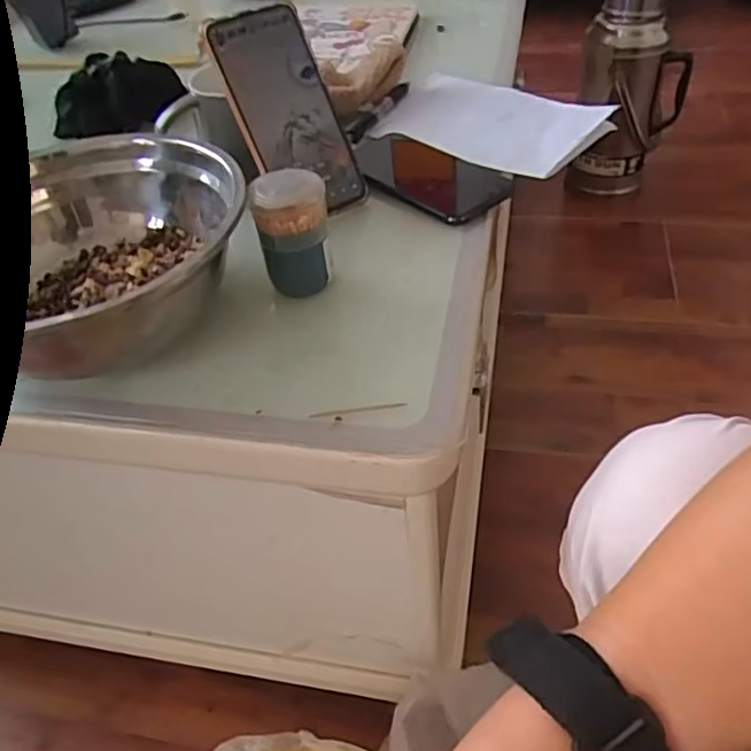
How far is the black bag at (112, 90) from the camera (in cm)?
66.9
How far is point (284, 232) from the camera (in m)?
0.417
